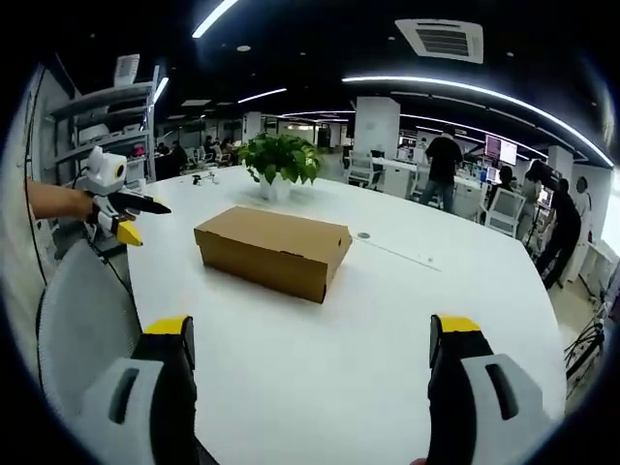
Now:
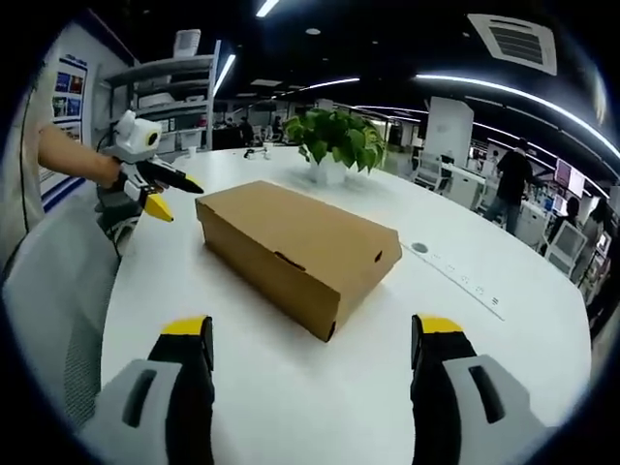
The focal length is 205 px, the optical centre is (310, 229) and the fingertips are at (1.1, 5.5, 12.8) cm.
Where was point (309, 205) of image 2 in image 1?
[280, 219]
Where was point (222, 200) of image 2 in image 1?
[217, 225]
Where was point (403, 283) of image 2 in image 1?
[359, 261]
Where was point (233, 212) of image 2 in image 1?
[233, 233]
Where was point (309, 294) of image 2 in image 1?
[305, 272]
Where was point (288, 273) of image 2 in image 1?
[288, 263]
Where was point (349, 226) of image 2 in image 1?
[317, 229]
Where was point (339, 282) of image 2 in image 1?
[324, 258]
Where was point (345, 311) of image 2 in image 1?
[329, 279]
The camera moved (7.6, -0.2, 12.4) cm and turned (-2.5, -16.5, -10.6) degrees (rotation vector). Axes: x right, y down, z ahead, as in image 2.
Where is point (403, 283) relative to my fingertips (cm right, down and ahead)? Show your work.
Same point in image 1: (359, 261)
Lens distortion: too large to triangulate
Depth by eye ≈ 30.4 cm
Right of the camera ≈ 15.3 cm
Down from the camera ≈ 8.9 cm
Offset = (right, down, depth) − fingertips = (15.3, 8.9, 30.4) − (1.1, 5.5, 12.8) = (14.2, 3.4, 17.6) cm
If I closed now, would that point be between the fingertips? no
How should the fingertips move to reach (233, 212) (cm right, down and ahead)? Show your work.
Same point in image 1: (233, 233)
Lens distortion: small
Corrected for the turn = (233, 233) rotated by (2.5, 16.5, 10.6) degrees = (296, 216)
Shift in x = 296 − 233 = 63 px
Pixels from centre = 296 − 310 = -14 px
Depth = (focal length × move right − pixels from centre × move ahead) / shift = (205 × 7.6 − (-14) × 12.4) / 63 = (1558 − (-173.6)) / 63 = 1731.6 / 63 = 27.5 cm
Right of the camera ≈ -10.9 cm
Down from the camera ≈ -2.3 cm
Offset = (right, down, depth) − fingertips = (-10.9, -2.3, 27.5) − (1.1, 5.5, 12.8) = (-12.0, -7.8, 14.7) cm
If I closed now, would that point be between the fingertips? no
